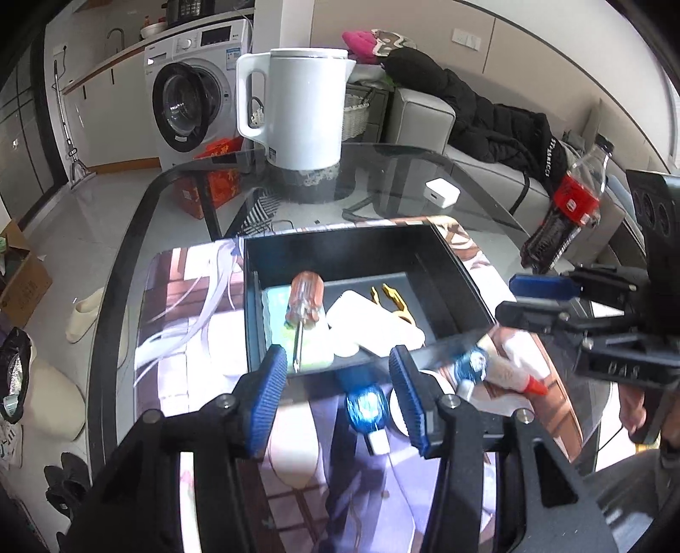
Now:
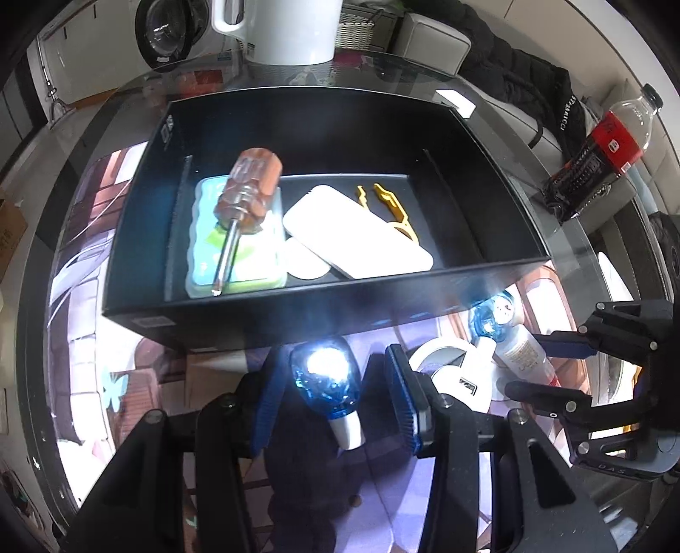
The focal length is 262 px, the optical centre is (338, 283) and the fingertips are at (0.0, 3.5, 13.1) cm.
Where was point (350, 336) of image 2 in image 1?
[382, 384]
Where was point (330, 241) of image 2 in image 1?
[358, 329]
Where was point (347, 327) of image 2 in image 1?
[379, 381]
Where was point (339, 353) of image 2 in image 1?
[376, 394]
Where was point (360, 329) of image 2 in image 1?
[387, 382]
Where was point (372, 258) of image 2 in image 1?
[385, 339]
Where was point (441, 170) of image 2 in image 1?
[427, 269]
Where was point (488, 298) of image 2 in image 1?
[467, 354]
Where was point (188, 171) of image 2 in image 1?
[257, 284]
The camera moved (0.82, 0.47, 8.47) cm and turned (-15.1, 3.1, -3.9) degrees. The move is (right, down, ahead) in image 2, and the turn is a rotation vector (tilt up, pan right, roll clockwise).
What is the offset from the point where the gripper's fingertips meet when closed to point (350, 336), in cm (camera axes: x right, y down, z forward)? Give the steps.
Same point in image 1: (382, 384)
Lens distortion: too large to triangulate
Depth by eye ≈ 13.7 cm
Right of the camera = (x − centre x) × depth / focal length = (350 − 338) × 13.7 / 262 = 0.6 cm
Down from the camera = (y − centre y) × depth / focal length = (336 − 283) × 13.7 / 262 = 2.8 cm
Offset = (right, down, depth) − fingertips = (0.6, 2.8, 13.7) − (0.0, 3.5, 13.1) = (0.6, -0.7, 0.6) cm
Would the fingertips close on that exact spot? maybe
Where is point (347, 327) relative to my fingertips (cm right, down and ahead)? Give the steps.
Same point in image 1: (379, 381)
Lens distortion: too large to triangulate
Depth by eye ≈ 11.8 cm
Right of the camera = (x − centre x) × depth / focal length = (347 − 338) × 11.8 / 262 = 0.4 cm
Down from the camera = (y − centre y) × depth / focal length = (327 − 283) × 11.8 / 262 = 2.0 cm
Offset = (right, down, depth) − fingertips = (0.4, 2.0, 11.8) − (0.0, 3.5, 13.1) = (0.4, -1.5, -1.3) cm
Would the fingertips close on that exact spot? maybe
